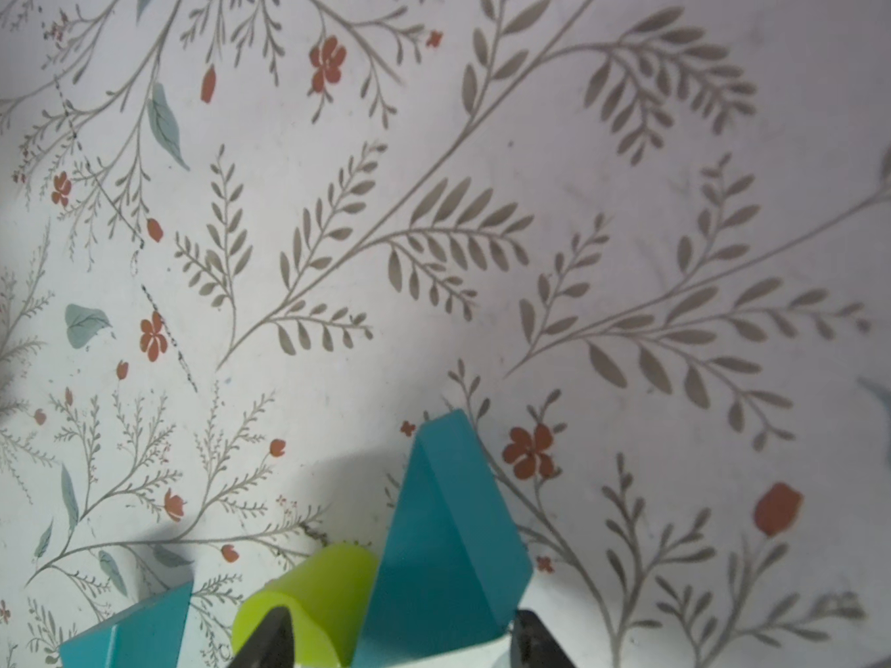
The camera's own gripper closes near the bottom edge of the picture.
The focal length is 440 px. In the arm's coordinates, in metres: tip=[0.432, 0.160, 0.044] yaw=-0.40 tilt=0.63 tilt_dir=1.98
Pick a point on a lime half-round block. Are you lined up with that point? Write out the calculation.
Lime half-round block: pixel (321, 589)
Going straight down, the gripper lands at: (404, 637)
Offset right in the image ~ -0.025 m
Offset up in the image ~ 0.002 m
Image right, in the arm's axes = (cos(yaw), sin(yaw)) = (cos(-0.40), sin(-0.40)) = (0.921, -0.389)
Image up, in the arm's axes = (-sin(yaw), cos(yaw)) = (0.389, 0.921)
Move = offset right * image right + offset up * image up = -0.025 * (0.921, -0.389) + 0.002 * (0.389, 0.921) = (-0.022, 0.012) m
Goal = tip + move = (0.432, 0.160) + (-0.022, 0.012) = (0.410, 0.172) m
Length of the move = sqrt((-0.022)**2 + 0.012**2) = 0.025 m
Lined up (within 0.02 m)? 0.025 >= 0.02, so no
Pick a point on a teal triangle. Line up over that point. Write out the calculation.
Teal triangle: pixel (453, 576)
Going straight down, the gripper lands at: (404, 637)
Offset right in the image ~ 0.012 m
Offset up in the image ~ 0.016 m
Image right, in the arm's axes = (cos(yaw), sin(yaw)) = (cos(-0.40), sin(-0.40)) = (0.921, -0.389)
Image up, in the arm's axes = (-sin(yaw), cos(yaw)) = (0.389, 0.921)
Move = offset right * image right + offset up * image up = 0.012 * (0.921, -0.389) + 0.016 * (0.389, 0.921) = (0.017, 0.010) m
Goal = tip + move = (0.432, 0.160) + (0.017, 0.010) = (0.449, 0.170) m
Length of the move = sqrt(0.017**2 + 0.010**2) = 0.01972 m
Already lined up (within 0.02 m)? 0.01972 < 0.02, so yes
